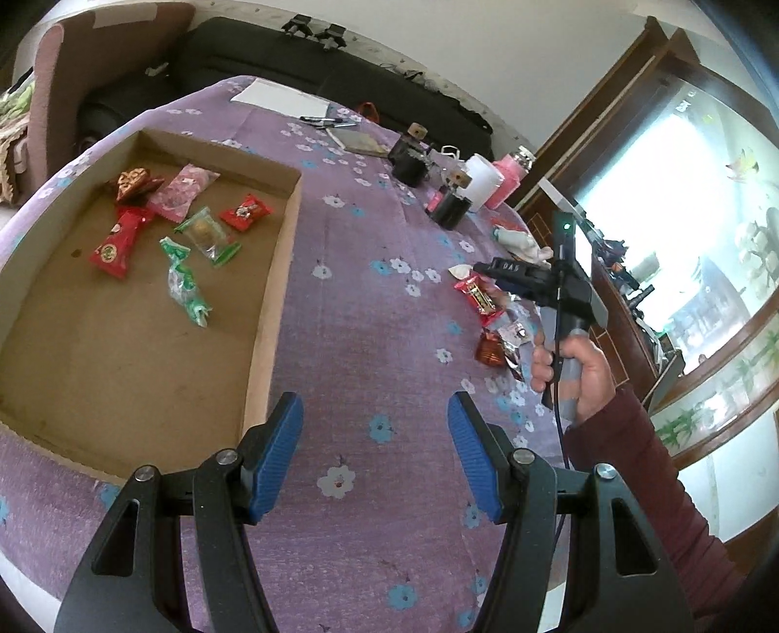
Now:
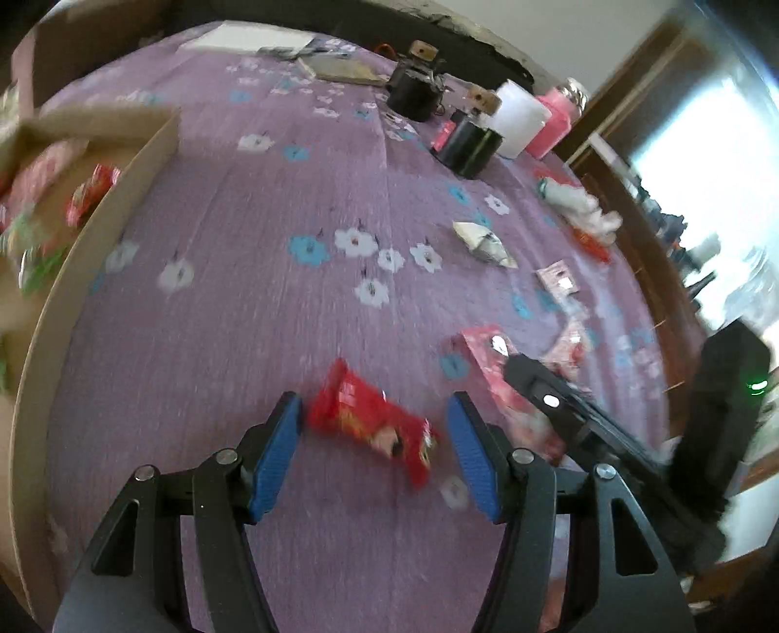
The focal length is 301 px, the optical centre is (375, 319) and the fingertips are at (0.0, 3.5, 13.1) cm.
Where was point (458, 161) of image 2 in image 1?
[443, 219]
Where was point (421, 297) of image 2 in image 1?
[434, 295]
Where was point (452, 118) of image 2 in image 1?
[440, 189]
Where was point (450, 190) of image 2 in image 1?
[440, 238]
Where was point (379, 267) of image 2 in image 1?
[413, 279]
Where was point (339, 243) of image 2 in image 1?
[393, 266]
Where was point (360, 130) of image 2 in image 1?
[385, 197]
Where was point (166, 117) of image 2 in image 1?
[297, 176]
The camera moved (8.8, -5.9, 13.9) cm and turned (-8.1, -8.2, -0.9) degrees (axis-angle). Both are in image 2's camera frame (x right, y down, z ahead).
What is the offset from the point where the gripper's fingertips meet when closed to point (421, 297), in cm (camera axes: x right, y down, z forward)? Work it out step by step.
Same point in image 1: (434, 295)
Lens distortion: small
Without the rotation = (434, 295) rotated by (8.1, 8.2, 0.9) degrees = (483, 251)
Disparity in x = 483 - 421 = 62 px
Pixels from centre = 483 - 375 = 108 px
Depth = (focal length * move right - pixels from centre * move ahead) / disparity = (301 * 8.8 - 108 * 13.9) / 62 = (2648.8 - 1501.2) / 62 = 1147.6 / 62 = 18.5 cm
Right of the camera = (x - centre x) * depth / focal length = (421 - 375) * 18.5 / 301 = 2.8 cm
Down from the camera = (y - centre y) * depth / focal length = (297 - 319) * 18.5 / 301 = -1.4 cm
From the fingertips = (right, down, depth) - fingertips = (2.8, -1.4, 18.5) - (0.0, 3.5, 13.1) = (2.8, -4.9, 5.4) cm
Between the fingers? no
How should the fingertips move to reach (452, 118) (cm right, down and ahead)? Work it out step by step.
Same point in image 1: (440, 189)
Lens distortion: too large to triangulate
Estimated depth: about 23.5 cm
Right of the camera: about 7.4 cm
Down from the camera: about -19.4 cm
From the fingertips = (right, down, depth) - fingertips = (7.4, -19.4, 23.5) - (0.0, 3.5, 13.1) = (7.4, -22.9, 10.4) cm
Between the fingers? no
